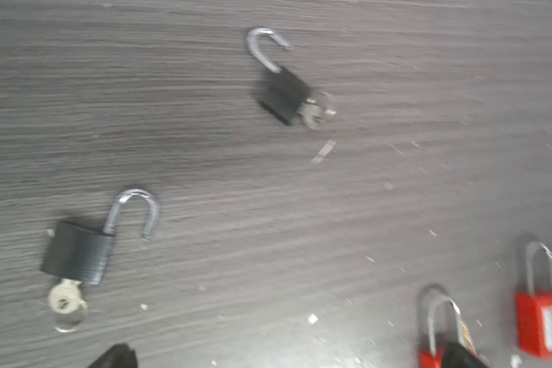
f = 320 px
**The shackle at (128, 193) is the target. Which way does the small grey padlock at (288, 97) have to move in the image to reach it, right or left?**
left

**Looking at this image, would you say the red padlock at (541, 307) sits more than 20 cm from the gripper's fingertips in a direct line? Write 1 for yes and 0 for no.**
1

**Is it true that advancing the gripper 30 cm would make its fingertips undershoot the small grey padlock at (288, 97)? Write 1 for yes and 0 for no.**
0

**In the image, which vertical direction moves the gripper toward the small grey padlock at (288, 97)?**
up

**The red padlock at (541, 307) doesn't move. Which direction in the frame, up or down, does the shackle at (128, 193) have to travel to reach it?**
down

